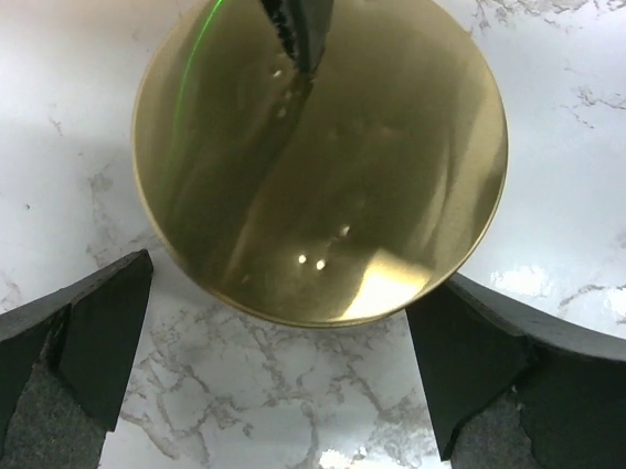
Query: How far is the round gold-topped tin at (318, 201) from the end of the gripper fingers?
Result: It measures 6.2 centimetres.
